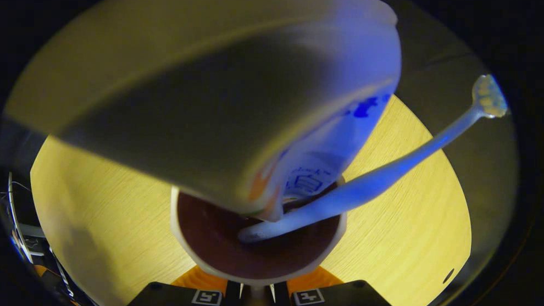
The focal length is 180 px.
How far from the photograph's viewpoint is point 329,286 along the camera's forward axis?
2.25 inches

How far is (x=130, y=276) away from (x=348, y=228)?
0.305 metres

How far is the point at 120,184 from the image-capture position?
0.566 ft

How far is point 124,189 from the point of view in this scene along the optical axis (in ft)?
0.560

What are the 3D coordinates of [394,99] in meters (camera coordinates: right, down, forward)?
(0.222, -0.114, 0.248)

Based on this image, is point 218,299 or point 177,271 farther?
point 177,271

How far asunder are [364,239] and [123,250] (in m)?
0.319

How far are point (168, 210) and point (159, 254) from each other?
0.068 meters

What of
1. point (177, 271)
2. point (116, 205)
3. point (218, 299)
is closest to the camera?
point (218, 299)

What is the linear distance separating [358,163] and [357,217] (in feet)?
0.242

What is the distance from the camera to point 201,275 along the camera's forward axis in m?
0.075

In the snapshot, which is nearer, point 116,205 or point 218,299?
point 218,299

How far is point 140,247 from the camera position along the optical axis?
0.145m

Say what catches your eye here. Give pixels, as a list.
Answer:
- pale toothbrush (397, 166)
- toothpaste tube (209, 102)

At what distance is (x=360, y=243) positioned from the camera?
168 mm

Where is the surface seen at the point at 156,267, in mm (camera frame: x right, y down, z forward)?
(-140, 158, 138)

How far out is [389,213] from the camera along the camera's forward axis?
18.2 cm

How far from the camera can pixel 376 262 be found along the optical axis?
0.158 metres
